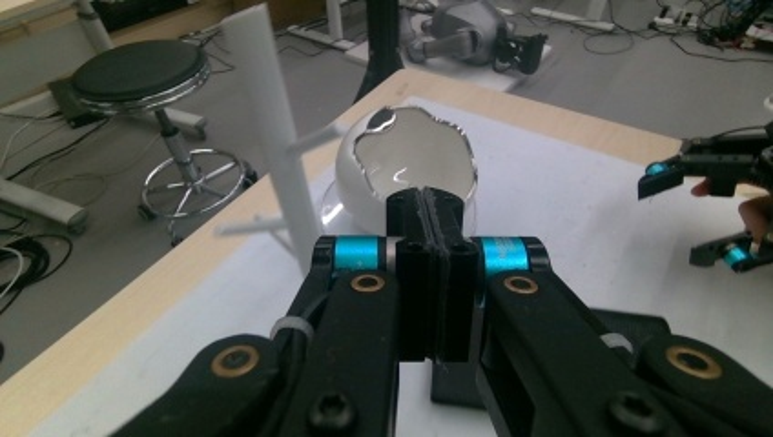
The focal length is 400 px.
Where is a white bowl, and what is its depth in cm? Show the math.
Location: (414, 168)
Edges: (332, 190), (465, 138)
Size in the image = √((465 − 332)² + (190 − 138)²) = 143 px
Actual size ≈ 14.1 cm
Depth = focal length × actual size ÷ size in the image = 400 × 14.1 ÷ 143 = 39.4 cm
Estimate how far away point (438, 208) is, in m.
0.109
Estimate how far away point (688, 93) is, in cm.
177.6
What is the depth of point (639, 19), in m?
2.315
